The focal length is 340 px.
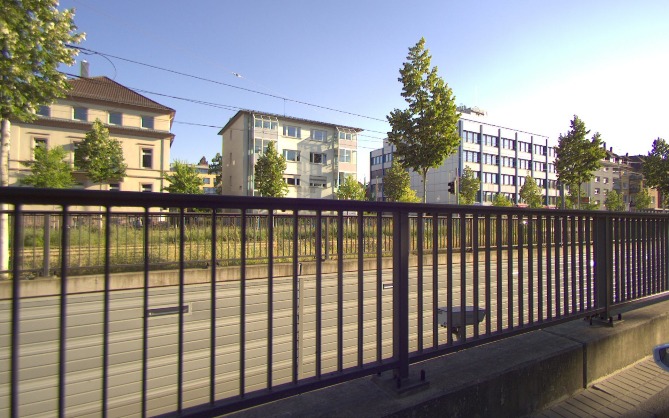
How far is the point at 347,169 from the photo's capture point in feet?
153

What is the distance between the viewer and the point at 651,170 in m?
21.2

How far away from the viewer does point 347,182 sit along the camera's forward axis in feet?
137

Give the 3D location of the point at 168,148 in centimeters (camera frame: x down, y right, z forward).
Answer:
(-661, -1831, 3719)

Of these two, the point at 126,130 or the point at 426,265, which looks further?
the point at 126,130

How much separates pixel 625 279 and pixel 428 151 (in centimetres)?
738

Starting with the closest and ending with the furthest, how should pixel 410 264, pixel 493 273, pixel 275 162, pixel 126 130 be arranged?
pixel 410 264, pixel 493 273, pixel 275 162, pixel 126 130

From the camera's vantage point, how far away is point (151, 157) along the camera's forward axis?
36.1 meters

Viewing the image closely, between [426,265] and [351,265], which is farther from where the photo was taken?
[426,265]

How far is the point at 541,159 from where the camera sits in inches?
2825

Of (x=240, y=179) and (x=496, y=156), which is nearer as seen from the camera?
(x=240, y=179)

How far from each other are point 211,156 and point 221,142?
21582 millimetres

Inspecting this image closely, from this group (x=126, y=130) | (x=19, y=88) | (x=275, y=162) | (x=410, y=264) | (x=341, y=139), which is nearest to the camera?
(x=19, y=88)

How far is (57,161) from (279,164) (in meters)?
19.3

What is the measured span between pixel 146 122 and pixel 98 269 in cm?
4056

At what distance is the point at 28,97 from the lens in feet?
20.4

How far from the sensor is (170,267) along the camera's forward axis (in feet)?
19.6

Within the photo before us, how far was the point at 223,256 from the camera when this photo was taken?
6.81 meters

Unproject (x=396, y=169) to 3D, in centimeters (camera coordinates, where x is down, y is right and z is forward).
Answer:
(-329, 489, 2822)

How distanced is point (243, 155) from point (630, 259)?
133 feet

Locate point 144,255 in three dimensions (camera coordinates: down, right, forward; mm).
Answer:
(789, -3567, 6350)

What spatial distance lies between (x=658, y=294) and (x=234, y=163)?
43.6 m

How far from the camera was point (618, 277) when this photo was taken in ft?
11.1
